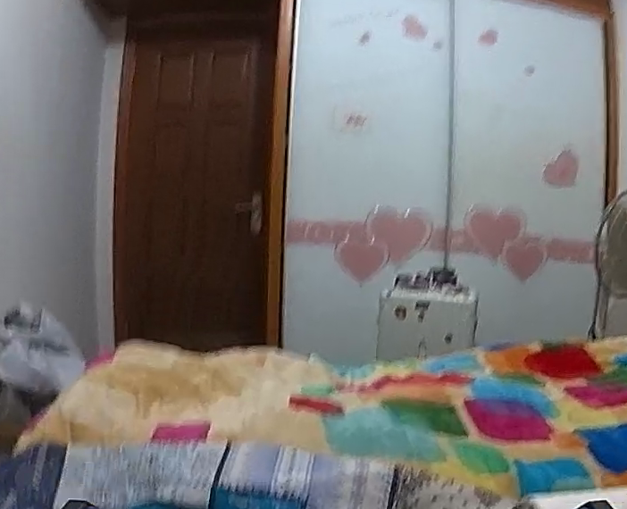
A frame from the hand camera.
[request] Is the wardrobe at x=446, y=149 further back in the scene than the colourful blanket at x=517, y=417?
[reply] yes
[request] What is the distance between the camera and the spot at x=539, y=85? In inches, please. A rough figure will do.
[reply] 91 inches
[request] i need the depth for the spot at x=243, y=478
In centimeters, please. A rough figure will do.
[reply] 66 centimeters
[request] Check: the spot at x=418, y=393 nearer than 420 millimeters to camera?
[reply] no
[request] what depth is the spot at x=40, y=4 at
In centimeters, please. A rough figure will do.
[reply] 196 centimeters
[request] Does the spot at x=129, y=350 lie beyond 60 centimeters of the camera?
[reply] yes
